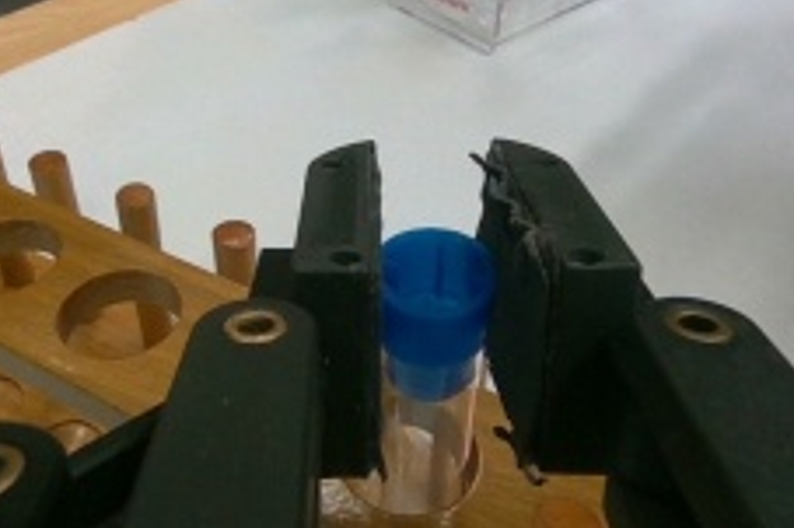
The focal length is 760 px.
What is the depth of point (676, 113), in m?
0.36
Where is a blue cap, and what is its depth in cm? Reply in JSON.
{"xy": [435, 260], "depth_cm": 9.0}
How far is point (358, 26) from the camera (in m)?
0.42
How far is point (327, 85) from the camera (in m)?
0.37
